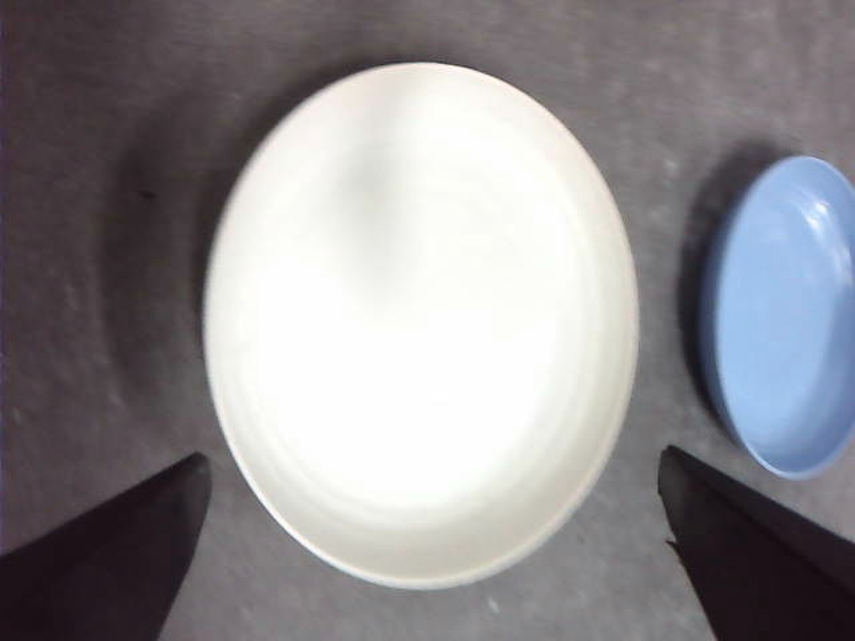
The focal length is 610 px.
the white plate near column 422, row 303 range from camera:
10.4 in.
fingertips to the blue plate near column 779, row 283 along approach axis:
11.0 in.
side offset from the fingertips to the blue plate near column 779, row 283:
Right by 8.8 in.
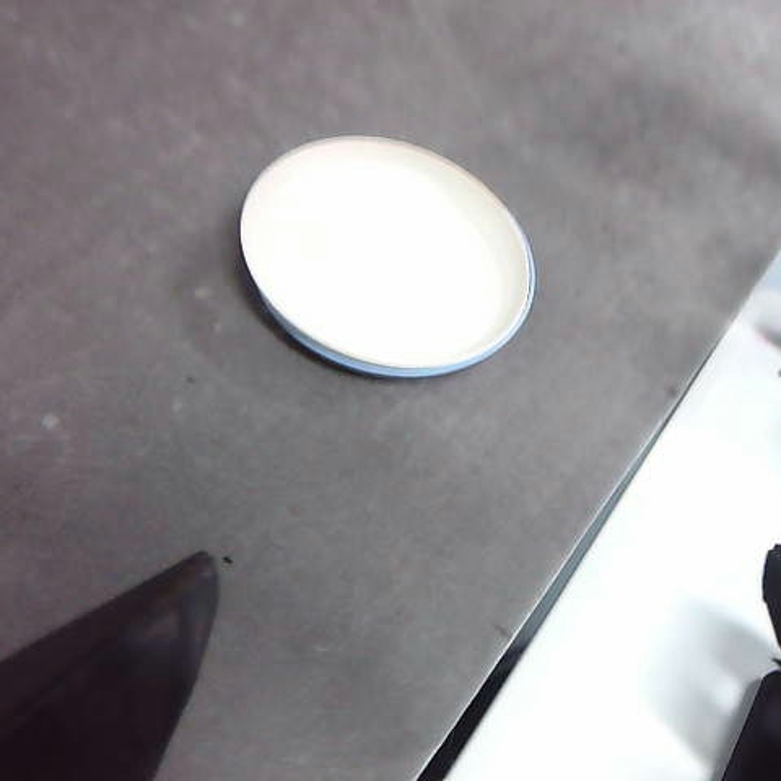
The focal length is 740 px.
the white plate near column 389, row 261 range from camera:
21.4 in.
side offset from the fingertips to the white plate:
Left by 3.1 in.
